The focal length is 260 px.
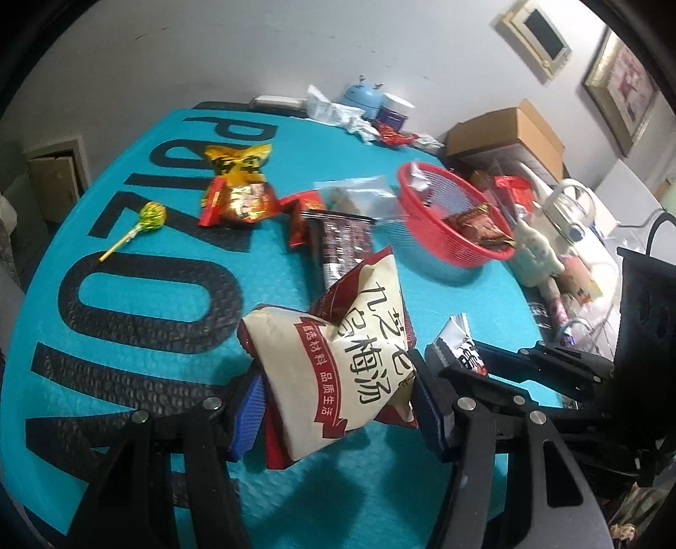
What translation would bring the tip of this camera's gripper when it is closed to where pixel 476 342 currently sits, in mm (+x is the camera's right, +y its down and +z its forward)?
(91, 2, 17)

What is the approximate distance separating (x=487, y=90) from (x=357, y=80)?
0.342m

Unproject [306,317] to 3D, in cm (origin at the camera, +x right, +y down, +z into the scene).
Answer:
(-1.2, 1.2, 10.1)

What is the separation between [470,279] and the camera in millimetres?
295

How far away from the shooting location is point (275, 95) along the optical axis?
45.6 centimetres

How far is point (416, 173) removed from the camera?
0.288 m

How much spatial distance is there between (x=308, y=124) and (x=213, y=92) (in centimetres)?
26.6

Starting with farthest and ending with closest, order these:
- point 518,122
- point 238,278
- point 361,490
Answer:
point 518,122, point 238,278, point 361,490

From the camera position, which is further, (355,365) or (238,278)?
(238,278)

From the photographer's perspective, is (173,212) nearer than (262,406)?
No

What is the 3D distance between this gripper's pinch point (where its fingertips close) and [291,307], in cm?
7.8

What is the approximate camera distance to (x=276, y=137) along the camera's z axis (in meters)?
0.358

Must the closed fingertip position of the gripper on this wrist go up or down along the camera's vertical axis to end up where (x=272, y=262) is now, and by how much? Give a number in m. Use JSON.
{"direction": "up", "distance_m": 0.055}

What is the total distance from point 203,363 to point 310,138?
0.382 metres

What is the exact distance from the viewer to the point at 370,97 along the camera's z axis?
1.399ft

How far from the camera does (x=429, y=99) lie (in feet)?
1.574

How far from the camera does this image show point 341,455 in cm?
14.3

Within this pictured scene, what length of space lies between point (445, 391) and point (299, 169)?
314 mm

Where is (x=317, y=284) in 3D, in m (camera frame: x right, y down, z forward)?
(-0.016, -0.001, 0.218)

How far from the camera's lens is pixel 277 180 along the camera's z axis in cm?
28.8

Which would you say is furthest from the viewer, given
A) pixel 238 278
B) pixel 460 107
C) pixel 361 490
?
pixel 460 107

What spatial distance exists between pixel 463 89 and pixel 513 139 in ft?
0.707

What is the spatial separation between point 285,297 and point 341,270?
0.049 metres

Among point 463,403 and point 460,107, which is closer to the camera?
point 463,403

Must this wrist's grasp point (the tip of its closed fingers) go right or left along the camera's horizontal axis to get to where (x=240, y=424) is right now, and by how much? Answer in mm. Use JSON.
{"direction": "left", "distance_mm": 30}

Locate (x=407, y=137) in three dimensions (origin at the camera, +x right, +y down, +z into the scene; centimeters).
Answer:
(14.3, -30.1, 45.1)

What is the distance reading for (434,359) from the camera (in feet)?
0.438
